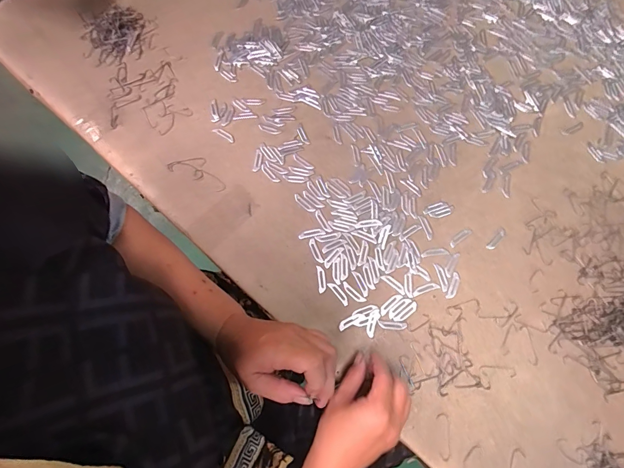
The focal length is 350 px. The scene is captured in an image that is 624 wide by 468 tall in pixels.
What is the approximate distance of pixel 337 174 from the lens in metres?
0.497

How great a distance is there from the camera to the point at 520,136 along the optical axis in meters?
0.512

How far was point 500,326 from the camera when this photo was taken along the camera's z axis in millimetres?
439

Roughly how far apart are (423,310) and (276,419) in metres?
0.248

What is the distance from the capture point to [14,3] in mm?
593

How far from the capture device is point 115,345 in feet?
0.820

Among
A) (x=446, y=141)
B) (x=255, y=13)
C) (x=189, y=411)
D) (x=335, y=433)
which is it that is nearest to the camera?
(x=189, y=411)

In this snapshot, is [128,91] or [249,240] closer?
[249,240]

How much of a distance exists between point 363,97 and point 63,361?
48.3cm

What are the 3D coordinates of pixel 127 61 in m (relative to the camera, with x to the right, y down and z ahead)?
(-0.292, -0.272, 0.559)

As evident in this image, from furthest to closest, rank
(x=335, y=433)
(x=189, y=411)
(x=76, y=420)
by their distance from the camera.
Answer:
(x=335, y=433), (x=189, y=411), (x=76, y=420)

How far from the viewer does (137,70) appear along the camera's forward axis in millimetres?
554

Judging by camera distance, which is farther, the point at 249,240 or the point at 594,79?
the point at 594,79

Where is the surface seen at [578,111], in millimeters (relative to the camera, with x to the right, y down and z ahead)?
(393, -182, 524)

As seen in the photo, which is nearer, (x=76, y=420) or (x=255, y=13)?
(x=76, y=420)

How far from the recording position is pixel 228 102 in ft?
1.746

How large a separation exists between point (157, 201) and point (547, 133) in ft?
1.850

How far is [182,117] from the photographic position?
1.731 feet

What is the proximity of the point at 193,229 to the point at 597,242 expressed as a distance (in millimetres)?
534

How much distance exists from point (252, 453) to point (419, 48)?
607 mm

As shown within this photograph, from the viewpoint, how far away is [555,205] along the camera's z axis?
1.588 feet

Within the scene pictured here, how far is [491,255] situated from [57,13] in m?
0.773

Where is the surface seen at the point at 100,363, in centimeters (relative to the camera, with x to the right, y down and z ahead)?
(-14.2, 8.7, 23.8)
